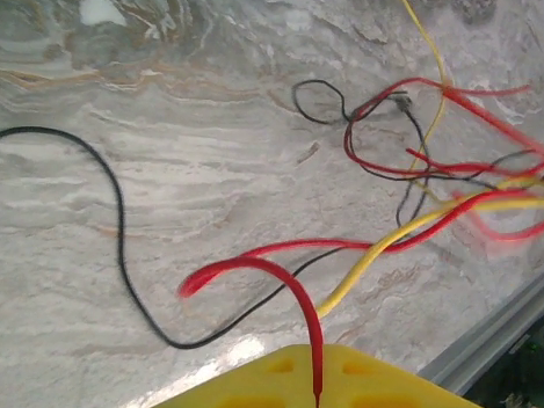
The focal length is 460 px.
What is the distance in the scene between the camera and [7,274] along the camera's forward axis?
20.5 centimetres

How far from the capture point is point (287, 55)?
0.996 ft

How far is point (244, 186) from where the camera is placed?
279 mm

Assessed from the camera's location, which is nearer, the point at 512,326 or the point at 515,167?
the point at 512,326

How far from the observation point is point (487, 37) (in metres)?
0.47

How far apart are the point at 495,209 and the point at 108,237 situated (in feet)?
1.26

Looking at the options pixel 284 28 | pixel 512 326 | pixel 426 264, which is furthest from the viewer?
pixel 512 326

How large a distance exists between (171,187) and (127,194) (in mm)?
24

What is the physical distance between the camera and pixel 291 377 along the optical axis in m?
0.08

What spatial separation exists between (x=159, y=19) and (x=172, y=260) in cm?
13.2

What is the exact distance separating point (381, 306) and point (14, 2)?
29.2 centimetres

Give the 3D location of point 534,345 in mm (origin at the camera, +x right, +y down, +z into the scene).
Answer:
(276, 150, 457)

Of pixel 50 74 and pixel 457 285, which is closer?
pixel 50 74

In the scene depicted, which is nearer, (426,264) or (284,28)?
(284,28)

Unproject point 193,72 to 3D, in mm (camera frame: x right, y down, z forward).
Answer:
(-45, -75, 263)

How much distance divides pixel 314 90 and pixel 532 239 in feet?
1.15

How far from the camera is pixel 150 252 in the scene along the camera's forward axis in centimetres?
24.2

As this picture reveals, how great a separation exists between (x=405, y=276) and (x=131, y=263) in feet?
0.72

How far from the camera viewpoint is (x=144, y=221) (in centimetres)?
24.2

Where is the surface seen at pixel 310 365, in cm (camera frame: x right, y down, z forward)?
(0.7, 2.9, 8.0)

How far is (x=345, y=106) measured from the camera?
33.3cm

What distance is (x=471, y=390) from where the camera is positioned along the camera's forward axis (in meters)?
0.40

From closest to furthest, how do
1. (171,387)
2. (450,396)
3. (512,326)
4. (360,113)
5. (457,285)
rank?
(450,396)
(171,387)
(360,113)
(457,285)
(512,326)
